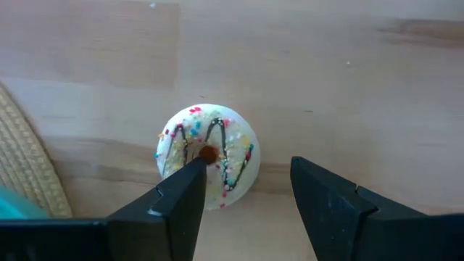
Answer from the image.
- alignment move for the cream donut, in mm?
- 21 mm to the left, 5 mm up
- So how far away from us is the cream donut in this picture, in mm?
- about 114 mm
